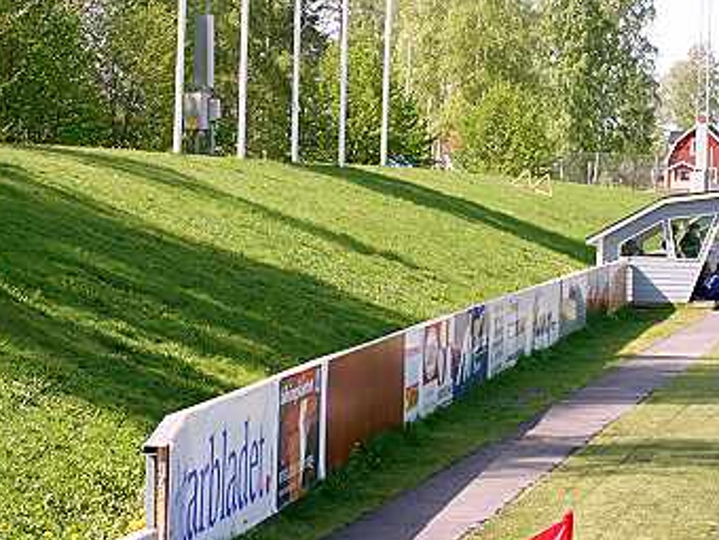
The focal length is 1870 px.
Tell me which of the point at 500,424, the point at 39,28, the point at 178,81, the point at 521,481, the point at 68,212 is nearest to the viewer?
the point at 521,481

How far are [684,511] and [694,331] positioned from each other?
21.6m

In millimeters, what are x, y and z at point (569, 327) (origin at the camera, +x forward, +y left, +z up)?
(39376, -4424, -1201)

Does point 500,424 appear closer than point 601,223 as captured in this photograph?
Yes

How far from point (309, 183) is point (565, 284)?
13.1 meters

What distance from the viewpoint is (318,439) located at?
20.8m

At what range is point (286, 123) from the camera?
3119 inches

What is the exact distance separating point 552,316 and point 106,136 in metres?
32.3

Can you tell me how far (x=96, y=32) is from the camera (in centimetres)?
7070

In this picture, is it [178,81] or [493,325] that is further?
[178,81]

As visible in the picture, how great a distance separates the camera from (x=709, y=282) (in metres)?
48.0

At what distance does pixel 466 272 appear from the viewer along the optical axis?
45.9m

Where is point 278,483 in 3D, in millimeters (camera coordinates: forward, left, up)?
(19113, 833, -2187)

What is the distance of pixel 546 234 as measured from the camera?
59624 millimetres

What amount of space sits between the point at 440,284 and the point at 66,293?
17308mm

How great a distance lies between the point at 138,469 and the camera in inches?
778

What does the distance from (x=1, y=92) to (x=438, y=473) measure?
35.1 meters

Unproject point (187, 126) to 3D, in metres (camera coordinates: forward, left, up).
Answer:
(53.41, 4.92, 4.10)

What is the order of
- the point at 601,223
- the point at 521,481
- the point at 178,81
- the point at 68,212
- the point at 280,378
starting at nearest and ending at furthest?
the point at 280,378 < the point at 521,481 < the point at 68,212 < the point at 178,81 < the point at 601,223

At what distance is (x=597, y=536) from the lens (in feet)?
61.9

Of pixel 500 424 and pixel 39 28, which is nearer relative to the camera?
pixel 500 424

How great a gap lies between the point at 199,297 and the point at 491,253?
21513mm

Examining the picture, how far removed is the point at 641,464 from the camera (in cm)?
2356
